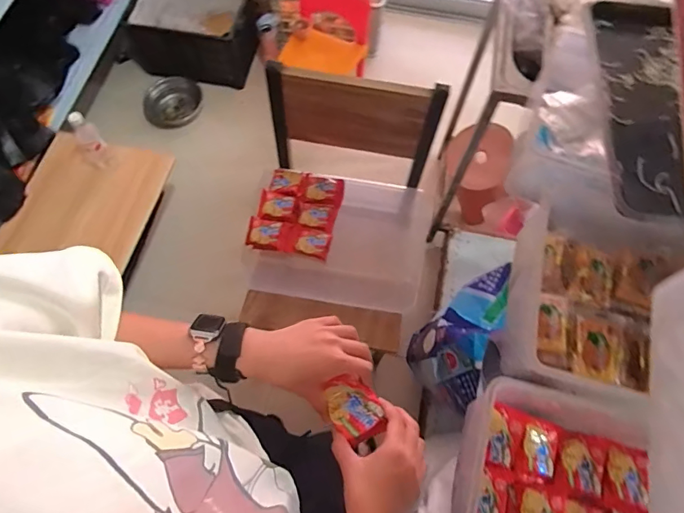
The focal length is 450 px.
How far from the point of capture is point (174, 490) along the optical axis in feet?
1.054

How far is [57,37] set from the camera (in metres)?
1.447

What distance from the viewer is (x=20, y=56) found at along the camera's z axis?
1.378 meters

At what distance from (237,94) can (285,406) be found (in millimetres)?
1267

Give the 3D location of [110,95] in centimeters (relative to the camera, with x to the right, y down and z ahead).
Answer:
(-88.9, -61.8, 170.9)

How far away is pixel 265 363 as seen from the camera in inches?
18.61

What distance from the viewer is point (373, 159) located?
1.672 meters

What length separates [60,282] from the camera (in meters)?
0.389

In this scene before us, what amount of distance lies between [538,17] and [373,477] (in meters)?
1.009

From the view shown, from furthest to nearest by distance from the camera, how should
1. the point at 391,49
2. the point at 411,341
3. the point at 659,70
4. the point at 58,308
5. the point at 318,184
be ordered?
the point at 391,49
the point at 411,341
the point at 318,184
the point at 659,70
the point at 58,308

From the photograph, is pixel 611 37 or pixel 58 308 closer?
pixel 58 308

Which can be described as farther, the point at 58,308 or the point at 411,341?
the point at 411,341

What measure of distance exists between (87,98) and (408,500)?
1633 millimetres

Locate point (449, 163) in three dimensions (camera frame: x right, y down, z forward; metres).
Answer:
(0.377, -0.327, 1.567)

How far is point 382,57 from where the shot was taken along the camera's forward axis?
1.972 metres

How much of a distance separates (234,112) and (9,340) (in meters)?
1.685

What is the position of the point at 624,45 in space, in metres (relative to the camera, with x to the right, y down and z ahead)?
(0.484, -0.362, 0.763)

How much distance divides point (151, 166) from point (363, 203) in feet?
2.304

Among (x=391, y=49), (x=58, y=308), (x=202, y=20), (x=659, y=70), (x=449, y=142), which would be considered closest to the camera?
(x=58, y=308)

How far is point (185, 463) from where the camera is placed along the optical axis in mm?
344

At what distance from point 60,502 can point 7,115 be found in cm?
149.3

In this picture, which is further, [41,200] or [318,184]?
[41,200]

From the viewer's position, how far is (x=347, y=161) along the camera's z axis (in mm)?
1696
